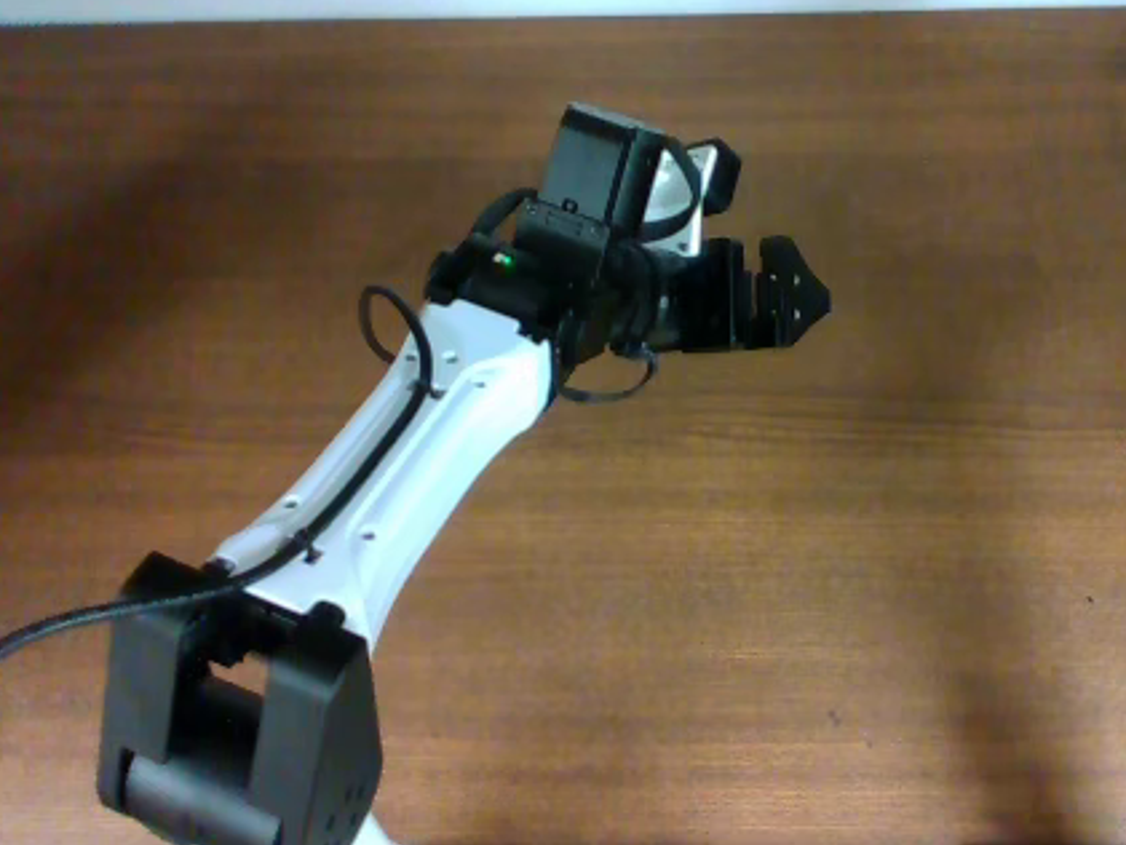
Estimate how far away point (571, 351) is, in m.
0.60
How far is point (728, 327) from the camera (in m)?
0.71
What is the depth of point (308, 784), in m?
0.44
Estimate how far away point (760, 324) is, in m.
0.72
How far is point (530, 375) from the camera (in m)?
0.56
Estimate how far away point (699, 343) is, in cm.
72.7
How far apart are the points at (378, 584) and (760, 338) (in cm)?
31.3
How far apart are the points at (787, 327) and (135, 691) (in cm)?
39.9
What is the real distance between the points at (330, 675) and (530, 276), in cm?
22.8
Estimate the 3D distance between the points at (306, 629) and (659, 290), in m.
0.32
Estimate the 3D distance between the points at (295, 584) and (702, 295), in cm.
33.4
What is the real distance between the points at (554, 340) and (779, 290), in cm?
18.4
